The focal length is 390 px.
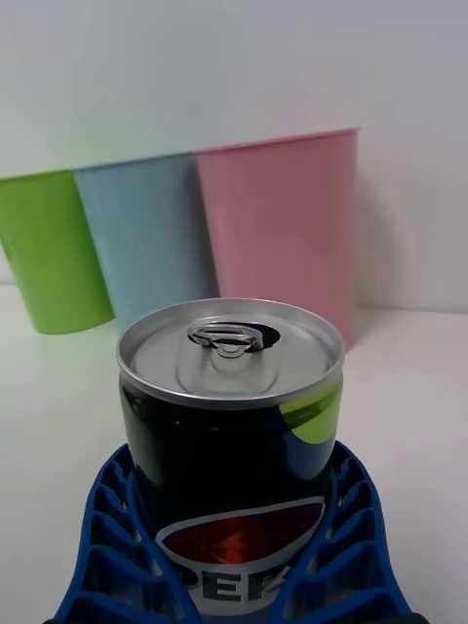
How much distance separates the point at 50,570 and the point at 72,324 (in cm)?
37.9

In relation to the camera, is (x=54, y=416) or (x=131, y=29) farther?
(x=131, y=29)

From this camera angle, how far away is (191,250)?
0.46 meters

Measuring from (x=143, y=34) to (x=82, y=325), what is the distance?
1.313ft

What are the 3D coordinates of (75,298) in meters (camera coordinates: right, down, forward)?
(-0.221, -0.023, 0.548)

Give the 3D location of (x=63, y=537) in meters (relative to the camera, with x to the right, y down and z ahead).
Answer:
(-0.110, 0.148, 0.251)

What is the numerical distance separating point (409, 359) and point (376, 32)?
1.100ft

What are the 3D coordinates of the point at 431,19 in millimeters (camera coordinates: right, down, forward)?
(193, -283, 363)

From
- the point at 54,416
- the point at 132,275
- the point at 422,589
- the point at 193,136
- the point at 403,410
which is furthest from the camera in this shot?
the point at 193,136

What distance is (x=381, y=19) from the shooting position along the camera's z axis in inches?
14.94

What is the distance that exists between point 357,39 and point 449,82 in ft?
0.34

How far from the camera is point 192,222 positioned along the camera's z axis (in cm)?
44.6

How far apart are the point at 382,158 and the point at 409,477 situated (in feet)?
1.11

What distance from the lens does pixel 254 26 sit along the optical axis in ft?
1.41

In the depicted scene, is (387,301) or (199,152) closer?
(199,152)

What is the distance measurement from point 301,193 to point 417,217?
191 mm

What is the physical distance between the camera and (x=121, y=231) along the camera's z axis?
42.8 centimetres

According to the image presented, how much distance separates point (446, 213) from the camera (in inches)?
16.73

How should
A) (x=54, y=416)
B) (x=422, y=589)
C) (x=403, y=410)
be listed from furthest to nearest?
(x=54, y=416), (x=403, y=410), (x=422, y=589)

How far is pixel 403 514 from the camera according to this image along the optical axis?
9.32 inches

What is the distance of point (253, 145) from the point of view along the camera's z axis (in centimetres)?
31.0

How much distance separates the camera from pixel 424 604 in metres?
0.19
